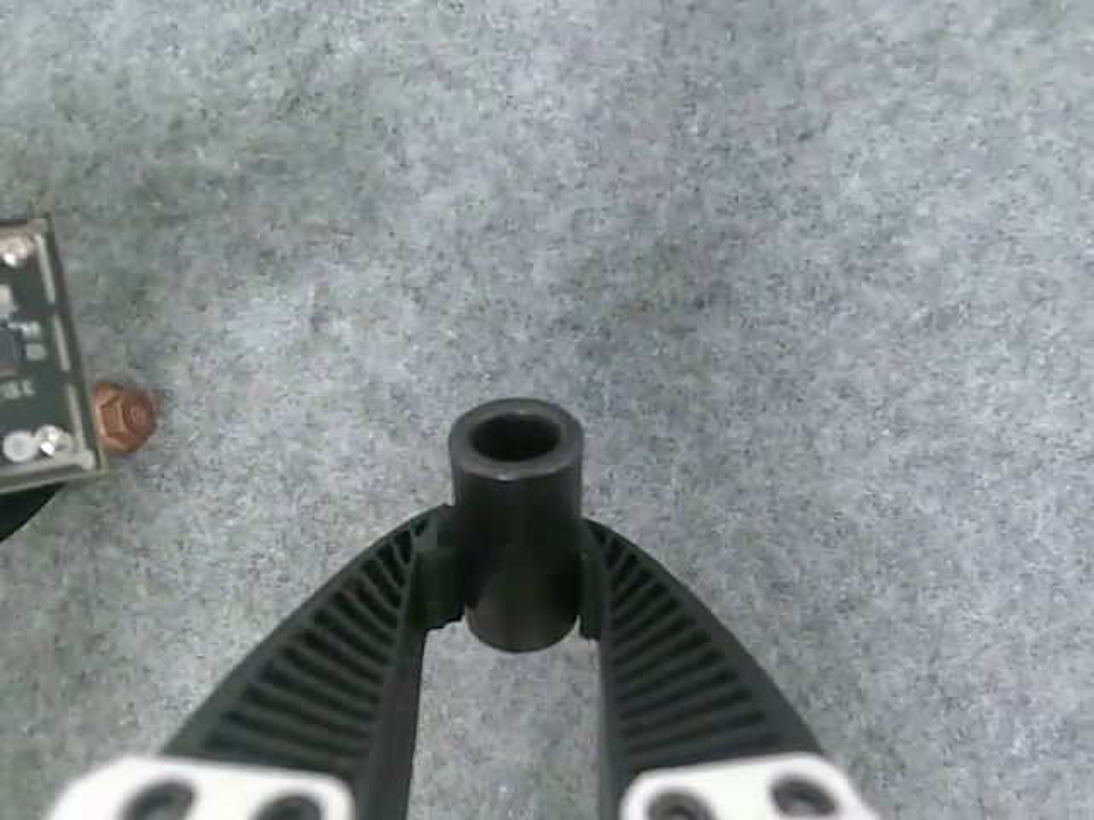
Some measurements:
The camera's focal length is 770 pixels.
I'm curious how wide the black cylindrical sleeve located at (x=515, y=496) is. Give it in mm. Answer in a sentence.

Width-wise, the black cylindrical sleeve located at (x=515, y=496) comes in at 19 mm.

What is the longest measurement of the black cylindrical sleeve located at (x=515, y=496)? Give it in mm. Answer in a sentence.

Based on the photo, the length of the black cylindrical sleeve located at (x=515, y=496) is estimated at 42 mm.

